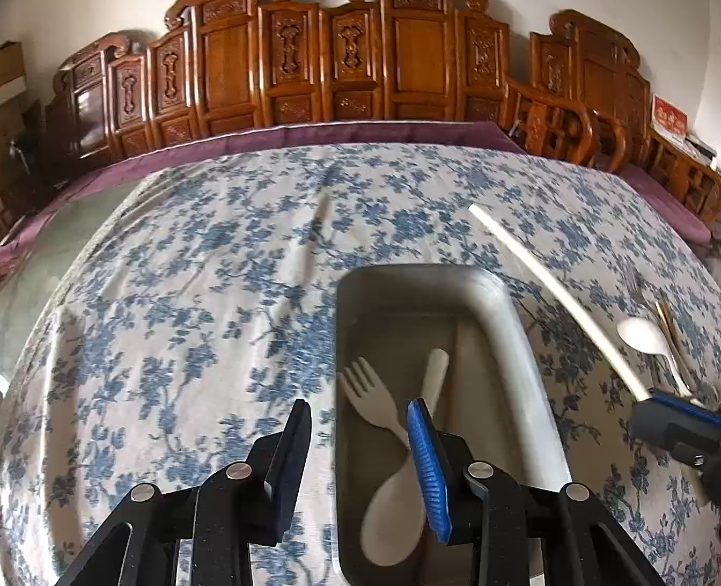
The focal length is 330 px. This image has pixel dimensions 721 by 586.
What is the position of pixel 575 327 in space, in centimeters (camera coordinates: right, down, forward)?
(20.5, 2.8, 26.6)

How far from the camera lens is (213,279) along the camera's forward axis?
1.032 feet

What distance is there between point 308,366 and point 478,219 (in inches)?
11.02

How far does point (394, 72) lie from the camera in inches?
39.51

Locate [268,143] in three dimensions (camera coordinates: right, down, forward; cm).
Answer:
(-28.3, -47.3, 92.8)

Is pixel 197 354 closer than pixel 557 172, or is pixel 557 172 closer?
pixel 197 354

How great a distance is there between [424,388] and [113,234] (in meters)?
0.49

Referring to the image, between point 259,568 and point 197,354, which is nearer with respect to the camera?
point 259,568

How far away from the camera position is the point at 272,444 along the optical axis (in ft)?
0.29

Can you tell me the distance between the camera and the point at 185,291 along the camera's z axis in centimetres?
30.4

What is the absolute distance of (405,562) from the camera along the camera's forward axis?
0.14 metres

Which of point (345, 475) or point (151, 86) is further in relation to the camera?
point (151, 86)

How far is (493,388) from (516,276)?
14.0 cm

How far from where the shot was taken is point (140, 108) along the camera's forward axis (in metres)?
0.99

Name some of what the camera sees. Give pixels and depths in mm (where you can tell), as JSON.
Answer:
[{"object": "cream chopstick", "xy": [549, 283]}, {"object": "pale spoon", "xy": [394, 519], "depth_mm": 149}, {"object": "grey metal tray", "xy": [506, 337], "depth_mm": 215}, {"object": "pale fork", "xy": [369, 390], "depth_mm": 206}, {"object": "white spoon", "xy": [643, 337], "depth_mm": 234}]

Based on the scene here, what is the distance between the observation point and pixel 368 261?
12.87 inches

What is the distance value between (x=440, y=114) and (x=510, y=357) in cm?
115.0

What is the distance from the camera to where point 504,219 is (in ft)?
1.28
